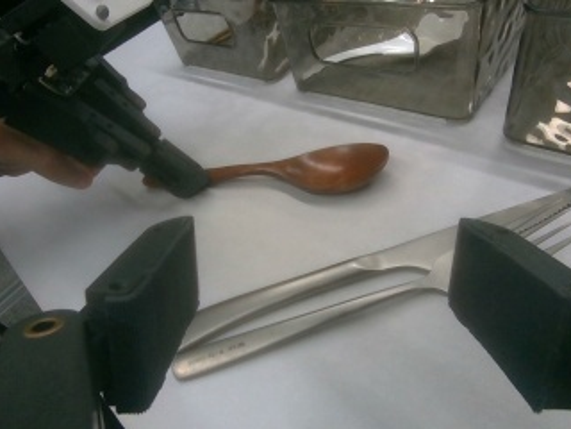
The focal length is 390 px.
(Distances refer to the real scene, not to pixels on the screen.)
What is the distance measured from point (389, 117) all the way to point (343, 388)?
0.190 m

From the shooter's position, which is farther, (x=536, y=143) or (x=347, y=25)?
(x=347, y=25)

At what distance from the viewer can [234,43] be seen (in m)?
0.347

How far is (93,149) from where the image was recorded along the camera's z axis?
22.5 cm

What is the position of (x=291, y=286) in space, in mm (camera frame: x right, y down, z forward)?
(3, 37, 200)

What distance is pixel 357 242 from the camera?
0.213 metres

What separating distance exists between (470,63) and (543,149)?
0.065 m

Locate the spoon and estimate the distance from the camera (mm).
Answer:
(313, 167), 241 mm

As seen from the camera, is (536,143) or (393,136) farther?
(393,136)

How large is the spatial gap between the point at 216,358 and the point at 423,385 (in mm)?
95

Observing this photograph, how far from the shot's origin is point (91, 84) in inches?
9.24

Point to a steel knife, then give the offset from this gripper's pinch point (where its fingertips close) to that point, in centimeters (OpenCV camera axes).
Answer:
[446, 236], offset (7.4, 0.5, 8.7)

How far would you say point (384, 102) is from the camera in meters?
0.280

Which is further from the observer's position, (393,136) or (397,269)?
(393,136)

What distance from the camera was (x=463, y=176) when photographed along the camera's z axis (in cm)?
22.4

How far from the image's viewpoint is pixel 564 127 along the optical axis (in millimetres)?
199

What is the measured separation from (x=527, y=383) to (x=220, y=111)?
0.316 meters

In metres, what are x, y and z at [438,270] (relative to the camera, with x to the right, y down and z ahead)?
(0.074, 0.027, 0.187)

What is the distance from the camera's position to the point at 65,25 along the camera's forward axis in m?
0.190
